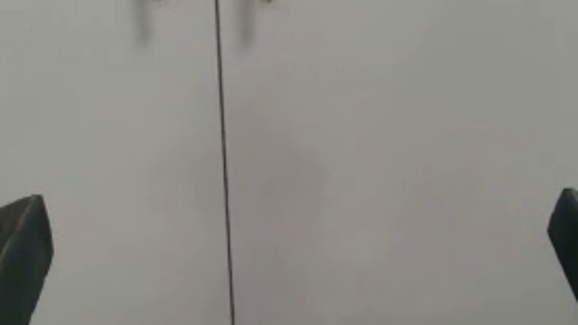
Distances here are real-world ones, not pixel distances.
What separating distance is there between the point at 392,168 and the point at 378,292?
0.156m

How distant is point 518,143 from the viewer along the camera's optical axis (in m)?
0.608

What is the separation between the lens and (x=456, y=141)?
0.608 meters

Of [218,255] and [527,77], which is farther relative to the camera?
[218,255]

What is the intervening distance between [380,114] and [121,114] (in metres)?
0.224

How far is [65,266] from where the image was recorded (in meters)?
0.692

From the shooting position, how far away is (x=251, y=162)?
2.035 ft

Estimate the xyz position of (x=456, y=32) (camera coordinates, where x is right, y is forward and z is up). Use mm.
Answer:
(129, 554, 100)

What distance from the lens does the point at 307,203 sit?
0.645 metres

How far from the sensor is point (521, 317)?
0.726 m

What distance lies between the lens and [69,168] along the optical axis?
62.2cm

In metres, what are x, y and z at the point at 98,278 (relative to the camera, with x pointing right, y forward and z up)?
(-0.205, 0.698, -0.123)

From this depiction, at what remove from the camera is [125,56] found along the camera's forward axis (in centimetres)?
56.3

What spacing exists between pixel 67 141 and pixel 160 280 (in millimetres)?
182

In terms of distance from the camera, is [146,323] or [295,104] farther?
[146,323]

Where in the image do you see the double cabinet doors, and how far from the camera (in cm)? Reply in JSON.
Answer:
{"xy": [214, 94], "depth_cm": 58.2}

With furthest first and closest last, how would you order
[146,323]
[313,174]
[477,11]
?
1. [146,323]
2. [313,174]
3. [477,11]

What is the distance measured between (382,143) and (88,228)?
11.74 inches
